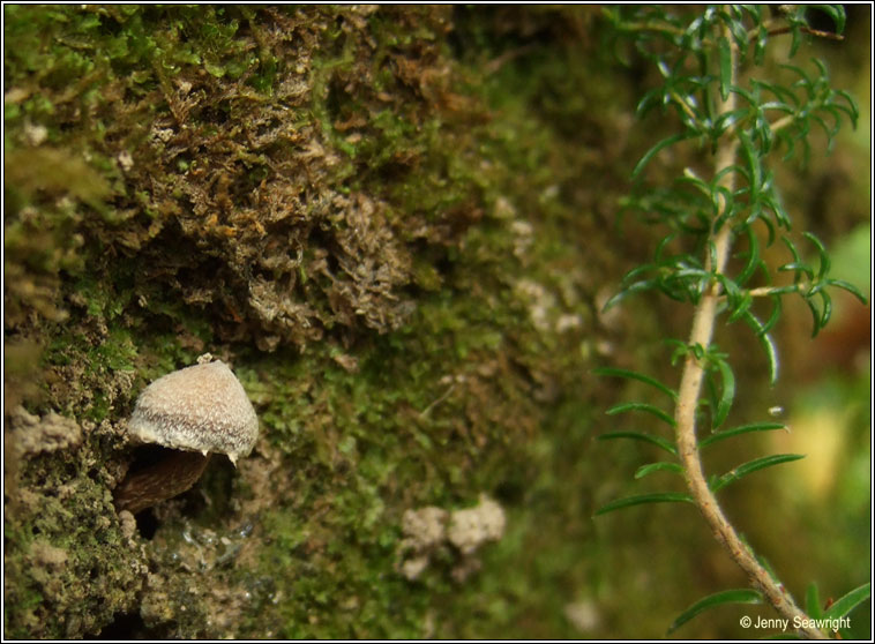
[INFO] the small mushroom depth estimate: 3.5 in
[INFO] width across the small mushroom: 0.4 in
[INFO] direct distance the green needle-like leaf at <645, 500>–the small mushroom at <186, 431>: 1.7 in
